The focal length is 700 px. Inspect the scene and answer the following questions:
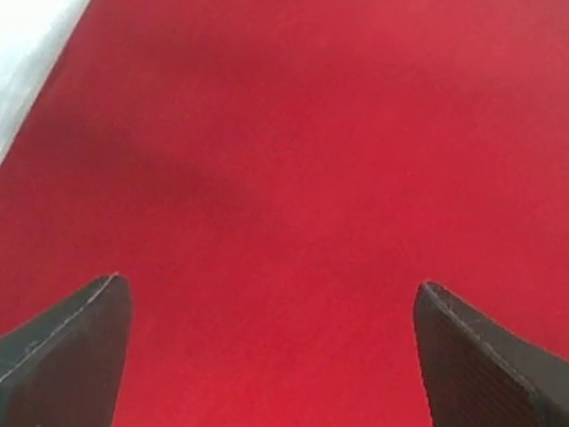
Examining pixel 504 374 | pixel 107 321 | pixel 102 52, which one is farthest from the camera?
pixel 102 52

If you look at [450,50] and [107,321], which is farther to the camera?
[450,50]

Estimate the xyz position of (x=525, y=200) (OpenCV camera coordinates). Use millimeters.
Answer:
(88, -5, 255)

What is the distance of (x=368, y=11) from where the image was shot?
22.1cm

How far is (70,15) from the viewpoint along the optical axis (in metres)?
0.199

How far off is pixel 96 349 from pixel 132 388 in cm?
11.4

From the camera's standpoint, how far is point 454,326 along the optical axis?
0.381 ft

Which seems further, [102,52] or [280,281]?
[280,281]

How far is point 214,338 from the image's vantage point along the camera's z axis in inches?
9.32

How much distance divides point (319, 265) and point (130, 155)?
74 millimetres

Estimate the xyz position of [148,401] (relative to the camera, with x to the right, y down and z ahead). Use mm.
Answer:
(-46, 64, 236)

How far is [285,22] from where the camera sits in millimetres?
215

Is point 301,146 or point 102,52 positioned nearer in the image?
point 102,52

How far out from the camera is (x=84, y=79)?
0.203m

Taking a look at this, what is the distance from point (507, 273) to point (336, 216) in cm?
7.3

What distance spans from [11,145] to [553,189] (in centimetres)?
18.8

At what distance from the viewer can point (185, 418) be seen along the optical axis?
241mm

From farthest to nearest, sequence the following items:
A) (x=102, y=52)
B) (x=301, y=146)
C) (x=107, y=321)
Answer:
(x=301, y=146), (x=102, y=52), (x=107, y=321)

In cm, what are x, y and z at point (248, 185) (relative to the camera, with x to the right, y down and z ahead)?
(-1.2, -0.9, 22.4)

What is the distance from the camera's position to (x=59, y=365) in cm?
10.4

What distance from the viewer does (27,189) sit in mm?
207

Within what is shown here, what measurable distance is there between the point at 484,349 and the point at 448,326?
0.059ft

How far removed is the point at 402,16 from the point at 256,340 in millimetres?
118
